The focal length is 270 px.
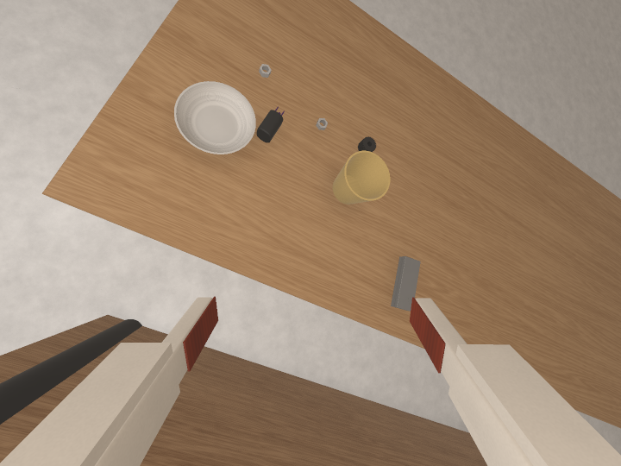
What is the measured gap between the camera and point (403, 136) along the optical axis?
0.596 m

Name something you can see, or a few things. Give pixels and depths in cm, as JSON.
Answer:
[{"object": "block", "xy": [405, 283], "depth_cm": 52.3}, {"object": "bowl", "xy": [215, 117], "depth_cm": 46.6}, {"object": "plug", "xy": [270, 125], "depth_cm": 46.2}, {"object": "cup", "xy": [361, 179], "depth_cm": 52.7}, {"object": "nut", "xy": [323, 122], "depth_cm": 53.2}, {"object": "gear", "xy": [366, 144], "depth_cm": 53.6}]

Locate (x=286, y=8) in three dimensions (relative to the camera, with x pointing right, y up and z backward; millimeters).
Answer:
(-48, 458, -546)

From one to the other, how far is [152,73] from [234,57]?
145 millimetres

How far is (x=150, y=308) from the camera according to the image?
0.958 meters

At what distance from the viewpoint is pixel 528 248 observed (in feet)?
2.211

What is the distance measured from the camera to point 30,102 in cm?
92.9

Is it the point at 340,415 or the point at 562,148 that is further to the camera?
the point at 562,148

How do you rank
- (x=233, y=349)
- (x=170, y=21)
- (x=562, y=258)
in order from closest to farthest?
(x=170, y=21) < (x=562, y=258) < (x=233, y=349)

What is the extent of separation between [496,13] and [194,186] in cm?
245.7

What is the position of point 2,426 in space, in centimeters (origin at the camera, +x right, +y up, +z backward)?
(-38.5, -24.2, -33.4)

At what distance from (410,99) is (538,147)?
0.426 metres

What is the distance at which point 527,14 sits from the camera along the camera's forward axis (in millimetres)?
1937

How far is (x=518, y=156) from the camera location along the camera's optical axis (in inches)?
27.94

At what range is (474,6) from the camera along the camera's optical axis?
1760mm

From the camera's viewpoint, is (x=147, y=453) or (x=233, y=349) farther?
(x=233, y=349)

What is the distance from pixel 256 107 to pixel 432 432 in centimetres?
130.4

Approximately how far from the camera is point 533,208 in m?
0.700
